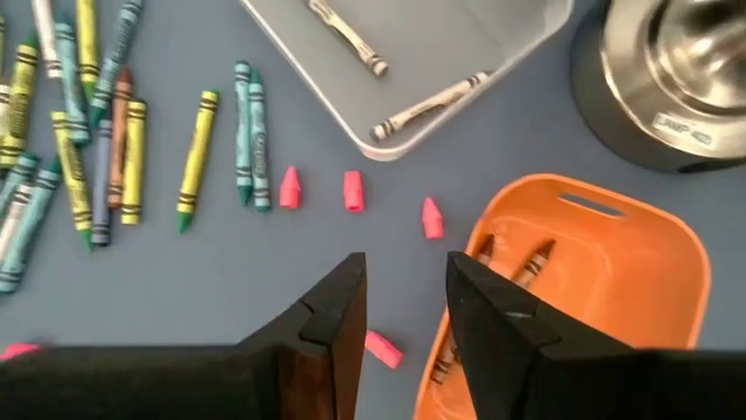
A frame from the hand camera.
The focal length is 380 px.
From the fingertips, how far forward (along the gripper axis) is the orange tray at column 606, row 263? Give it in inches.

4.0

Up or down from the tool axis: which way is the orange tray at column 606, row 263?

down

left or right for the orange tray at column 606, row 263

right

